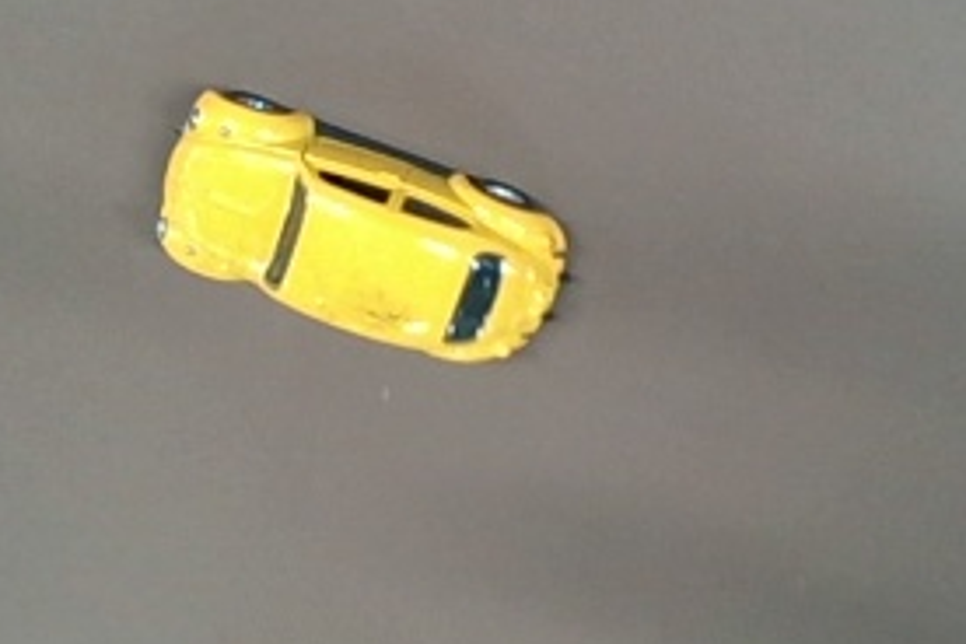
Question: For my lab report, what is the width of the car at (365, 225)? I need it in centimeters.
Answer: approximately 4.8 centimeters

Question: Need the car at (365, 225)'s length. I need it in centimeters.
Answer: approximately 10.7 centimeters

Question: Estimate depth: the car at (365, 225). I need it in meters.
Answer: approximately 0.340 meters

